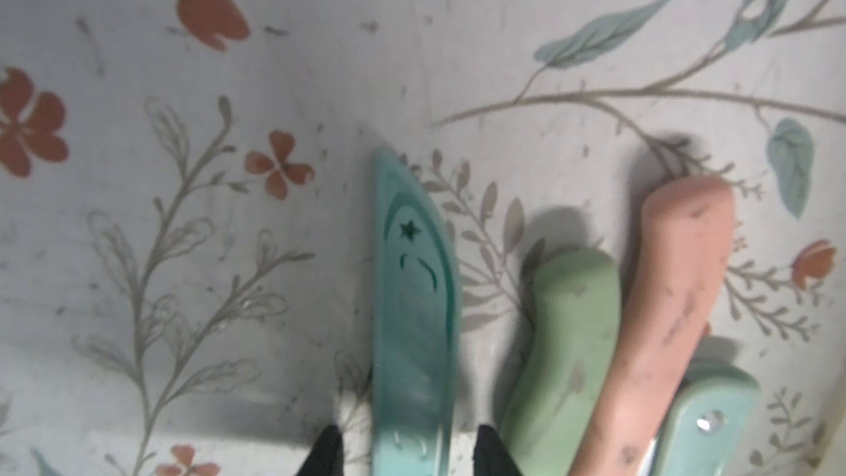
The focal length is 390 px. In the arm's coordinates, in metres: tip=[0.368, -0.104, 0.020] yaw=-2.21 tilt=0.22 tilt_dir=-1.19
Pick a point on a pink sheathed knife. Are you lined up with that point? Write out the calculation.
Pink sheathed knife: at (690, 208)
Where the gripper would land: (405, 444)
Error right in the image ≈ 0.054 m
Error up in the image ≈ 0.056 m
Image right, in the arm's axes = (cos(yaw), sin(yaw)) = (cos(-2.21), sin(-2.21)) = (-0.597, -0.803)
Image up, in the arm's axes = (-sin(yaw), cos(yaw)) = (0.803, -0.597)
Move = error right × image right + error up × image up = 0.054 × (-0.597, -0.803) + 0.056 × (0.803, -0.597) = (0.013, -0.077) m
New position = tip + move = (0.368, -0.104) + (0.013, -0.077) = (0.381, -0.181) m
Distance to move = √(0.013² + (-0.077)²) = 0.078 m
Lined up (within 0.02 m)? 0.078 ≥ 0.02, so no
